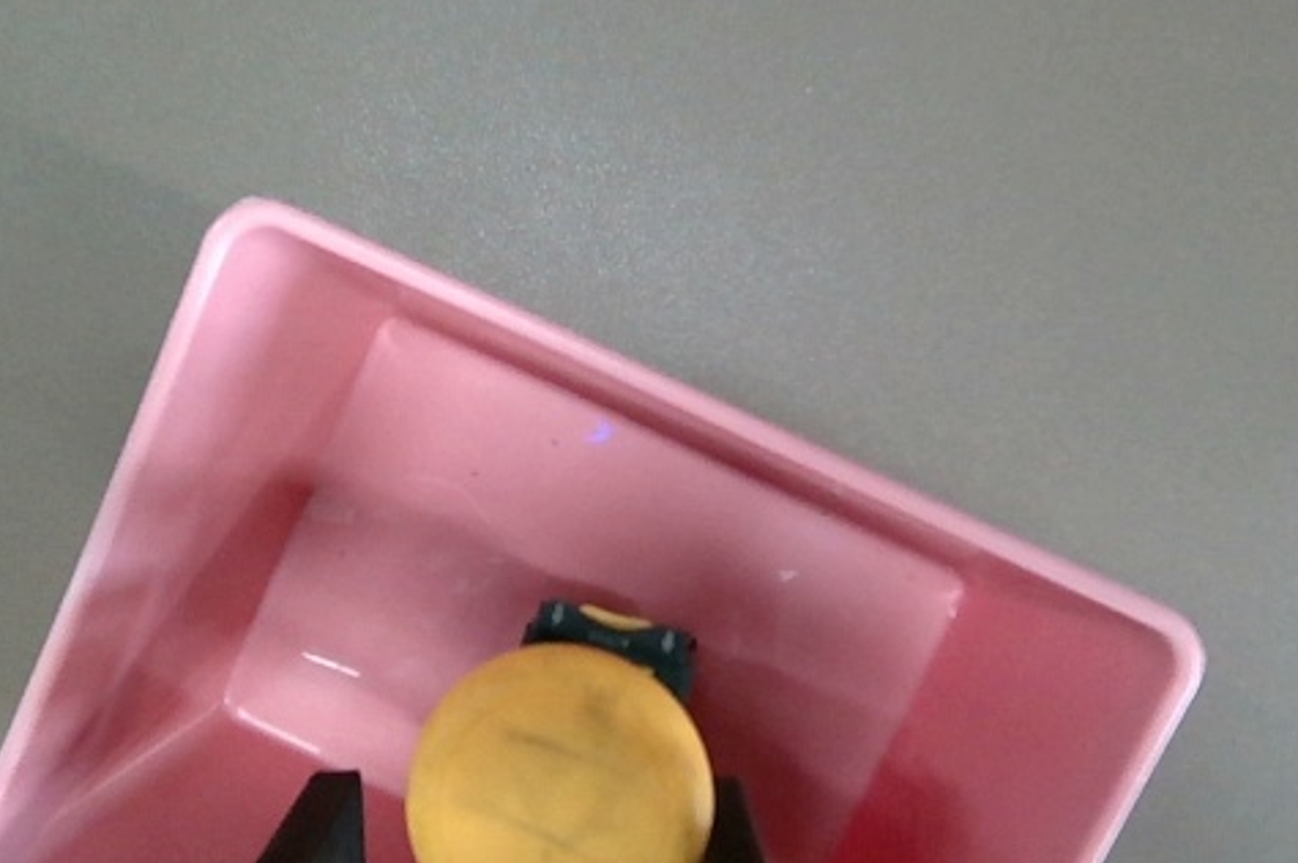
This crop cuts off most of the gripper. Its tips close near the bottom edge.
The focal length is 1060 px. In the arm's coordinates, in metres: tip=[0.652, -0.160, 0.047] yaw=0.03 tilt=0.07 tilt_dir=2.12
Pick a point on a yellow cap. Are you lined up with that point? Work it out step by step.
Yellow cap: at (556, 807)
Going straight down, the gripper lands at: (533, 836)
Offset right in the picture ≈ 0.005 m
Offset up in the picture ≈ 0.013 m
Picture right, in the arm's axes = (cos(yaw), sin(yaw)) = (cos(0.03), sin(0.03)) = (1.000, 0.030)
Picture up, in the arm's axes = (-sin(yaw), cos(yaw)) = (-0.030, 1.000)
Move = offset right × picture right + offset up × picture up = 0.005 × (1.000, 0.030) + 0.013 × (-0.030, 1.000) = (0.005, 0.013) m
Target = tip + move = (0.652, -0.160) + (0.005, 0.013) = (0.657, -0.147) m
Length of the move = √(0.005² + 0.013²) = 0.014 m
Lined up (within 0.02 m)? 0.014 < 0.02, so yes
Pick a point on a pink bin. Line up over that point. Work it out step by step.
Pink bin: at (173, 490)
Going straight down, the gripper lands at: (533, 836)
Offset right in the picture ≈ -0.050 m
Offset up in the picture ≈ 0.055 m
Picture right, in the arm's axes = (cos(yaw), sin(yaw)) = (cos(0.03), sin(0.03)) = (1.000, 0.030)
Picture up, in the arm's axes = (-sin(yaw), cos(yaw)) = (-0.030, 1.000)
Move = offset right × picture right + offset up × picture up = -0.050 × (1.000, 0.030) + 0.055 × (-0.030, 1.000) = (-0.052, 0.053) m
Target = tip + move = (0.652, -0.160) + (-0.052, 0.053) = (0.600, -0.107) m
Length of the move = √((-0.052)² + 0.053²) = 0.074 m
Lined up to begin with (within 0.02 m)? 0.074 ≥ 0.02, so no
